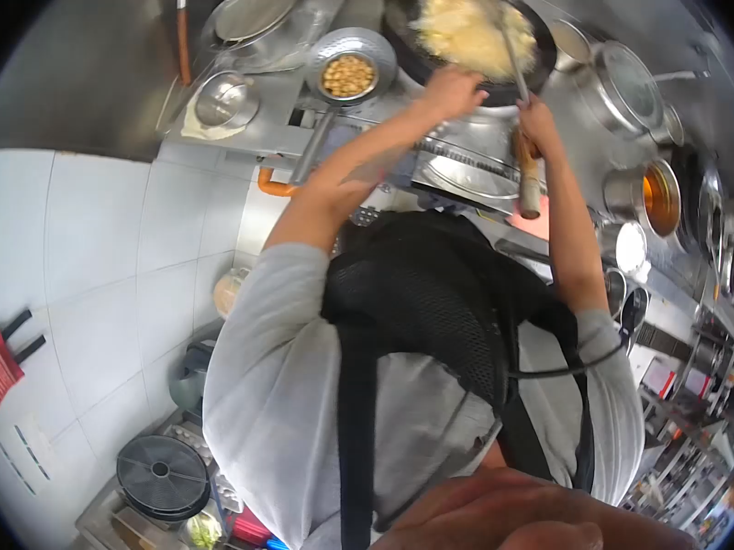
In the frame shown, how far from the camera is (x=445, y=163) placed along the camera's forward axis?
0.594 metres

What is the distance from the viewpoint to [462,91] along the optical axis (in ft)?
1.194

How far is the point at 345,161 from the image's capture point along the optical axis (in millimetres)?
344

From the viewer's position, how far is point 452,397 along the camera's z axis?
18.7cm

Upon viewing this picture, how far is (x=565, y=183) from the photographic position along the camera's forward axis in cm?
33.6

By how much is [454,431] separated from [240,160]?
1.422 m

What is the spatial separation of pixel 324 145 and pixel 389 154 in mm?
312

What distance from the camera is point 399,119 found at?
1.165 ft

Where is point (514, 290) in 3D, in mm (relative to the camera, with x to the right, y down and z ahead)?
(133, 13, 230)

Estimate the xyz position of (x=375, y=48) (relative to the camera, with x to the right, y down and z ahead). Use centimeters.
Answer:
(1.7, -58.8, 55.1)

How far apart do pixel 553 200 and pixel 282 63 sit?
0.732 m

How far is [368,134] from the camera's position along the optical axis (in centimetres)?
34.9

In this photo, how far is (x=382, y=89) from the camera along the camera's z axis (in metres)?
0.597

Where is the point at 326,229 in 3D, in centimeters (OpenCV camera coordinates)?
(-4.5, -5.1, 31.2)

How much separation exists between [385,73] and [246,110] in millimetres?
377

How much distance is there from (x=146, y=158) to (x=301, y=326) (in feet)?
2.981

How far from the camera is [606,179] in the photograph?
62.8cm
